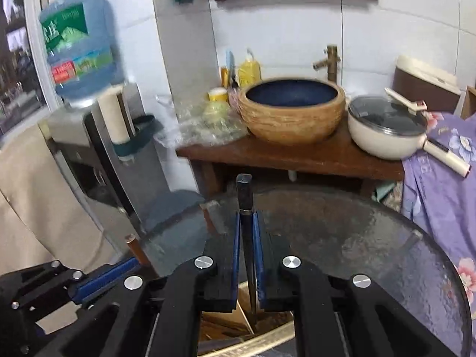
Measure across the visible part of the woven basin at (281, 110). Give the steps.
True size ≈ 34.3 cm
Edges: (240, 111), (343, 111)
Size in the image = 343 − 240 = 103 px
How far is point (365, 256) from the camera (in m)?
0.400
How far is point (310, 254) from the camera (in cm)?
43.0
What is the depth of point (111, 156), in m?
0.717
